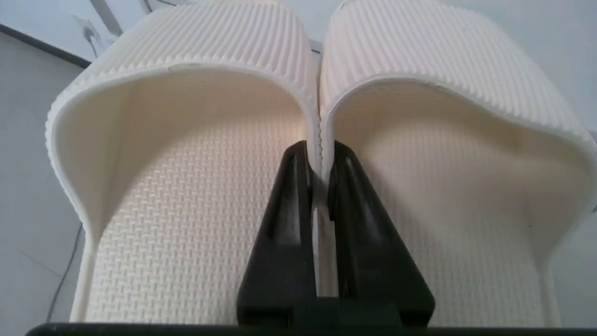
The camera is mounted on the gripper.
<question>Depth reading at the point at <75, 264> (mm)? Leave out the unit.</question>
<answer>1158</answer>
